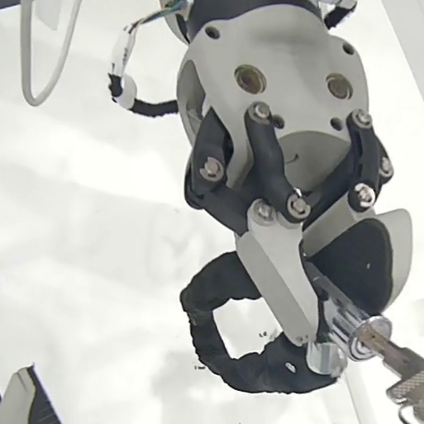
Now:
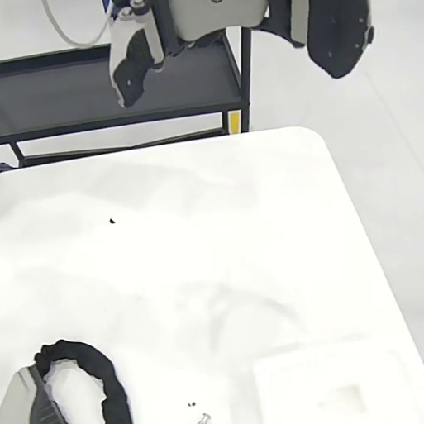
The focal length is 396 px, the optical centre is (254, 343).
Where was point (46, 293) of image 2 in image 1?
[56, 212]
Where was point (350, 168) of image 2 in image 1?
out of view
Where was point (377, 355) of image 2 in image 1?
out of view
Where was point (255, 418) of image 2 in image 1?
hidden
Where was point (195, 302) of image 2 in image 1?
hidden
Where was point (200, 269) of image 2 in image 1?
hidden
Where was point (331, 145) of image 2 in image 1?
out of view
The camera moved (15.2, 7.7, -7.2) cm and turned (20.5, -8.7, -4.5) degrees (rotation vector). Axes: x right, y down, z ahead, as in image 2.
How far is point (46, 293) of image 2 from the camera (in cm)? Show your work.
Same point in image 1: (56, 212)
Lens distortion: small
Without the rotation = (56, 212) rotated by (-20.5, 8.7, 4.5) degrees = (139, 350)
Shift in x = 139 - 46 = 93 px
Pixels from centre = 139 - 254 = -115 px
Depth = (focal length × move right - pixels from centre × move ahead) / shift = (396 × 15.2 - (-115) × (-7.2)) / 93 = (6019.2 - 828) / 93 = 5191.2 / 93 = 55.8 cm
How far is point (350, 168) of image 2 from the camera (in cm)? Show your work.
Same point in image 1: out of view, so can't triangulate
Depth ≈ 147.2 cm
